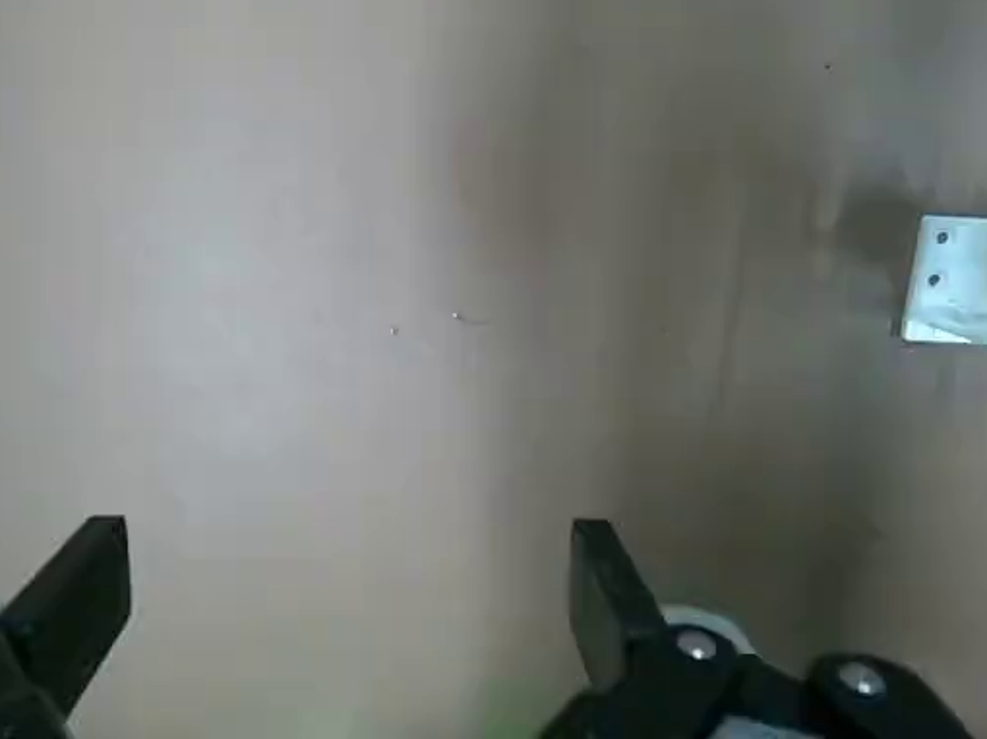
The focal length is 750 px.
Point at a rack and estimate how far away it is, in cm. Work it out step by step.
Position in the image: (960, 281)
Endpoints: (953, 342), (962, 215)
Size in the image = √((962 − 953)² + (342 − 215)²) = 127 px
Actual size ≈ 10.1 cm
Distance = focal length × actual size ÷ size in the image = 750 × 10.1 ÷ 127 = 59.6 cm
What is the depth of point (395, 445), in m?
0.617
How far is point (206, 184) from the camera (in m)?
0.569
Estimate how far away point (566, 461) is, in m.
0.621
